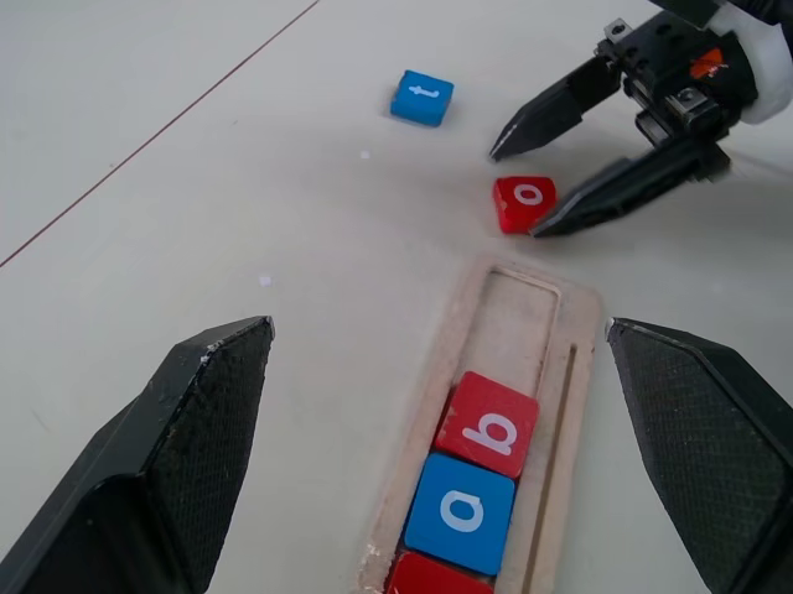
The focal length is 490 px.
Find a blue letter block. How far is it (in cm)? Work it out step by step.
Location: (459, 522)
Endpoints: (448, 560), (478, 468)
Size in pixels = √((478 - 448)² + (560 - 468)²) = 97 px
Physical size ≈ 3.0 cm
Depth = focal length · physical size / size in pixels = 490 · 3.0 / 97 = 15.2 cm
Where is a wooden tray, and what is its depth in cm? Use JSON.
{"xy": [522, 327], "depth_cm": 20.6}
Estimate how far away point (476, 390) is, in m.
0.178
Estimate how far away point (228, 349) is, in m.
0.080
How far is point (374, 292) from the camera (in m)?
0.209
